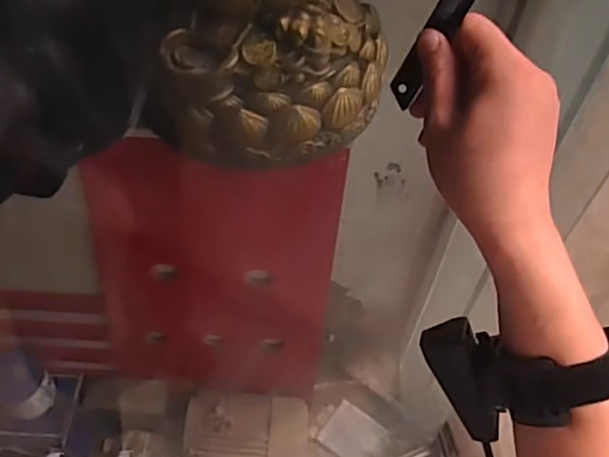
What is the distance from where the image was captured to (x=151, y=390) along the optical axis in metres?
1.50

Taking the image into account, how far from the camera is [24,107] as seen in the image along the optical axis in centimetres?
52.1

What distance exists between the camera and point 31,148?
0.56 metres

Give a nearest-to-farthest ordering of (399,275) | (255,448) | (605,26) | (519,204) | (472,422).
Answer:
1. (519,204)
2. (472,422)
3. (605,26)
4. (255,448)
5. (399,275)

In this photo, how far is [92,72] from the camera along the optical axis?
2.056 ft

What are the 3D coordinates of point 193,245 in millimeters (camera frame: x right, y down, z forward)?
(-293, 42, 1559)

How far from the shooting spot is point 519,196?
314 millimetres

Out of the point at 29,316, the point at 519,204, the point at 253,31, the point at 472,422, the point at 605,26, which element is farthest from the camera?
the point at 29,316

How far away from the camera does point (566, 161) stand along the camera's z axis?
901mm

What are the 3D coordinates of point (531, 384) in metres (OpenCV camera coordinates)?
(0.117, 0.080, 0.322)

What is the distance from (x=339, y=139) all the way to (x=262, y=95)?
0.362ft

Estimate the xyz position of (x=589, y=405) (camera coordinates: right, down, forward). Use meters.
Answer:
(0.144, 0.089, 0.318)

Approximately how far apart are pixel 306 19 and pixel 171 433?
121.2 cm

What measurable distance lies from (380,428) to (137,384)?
0.62m

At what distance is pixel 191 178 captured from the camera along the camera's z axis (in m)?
1.55

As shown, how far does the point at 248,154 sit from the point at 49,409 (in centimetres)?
94.7

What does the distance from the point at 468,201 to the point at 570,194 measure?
25.20 inches

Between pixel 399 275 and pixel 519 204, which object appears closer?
pixel 519 204

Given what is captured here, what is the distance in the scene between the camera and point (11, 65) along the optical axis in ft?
2.03

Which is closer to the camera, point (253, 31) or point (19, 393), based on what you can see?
point (253, 31)

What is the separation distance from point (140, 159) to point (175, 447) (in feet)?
2.45

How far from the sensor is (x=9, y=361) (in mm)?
1227

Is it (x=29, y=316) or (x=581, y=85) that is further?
(x=29, y=316)
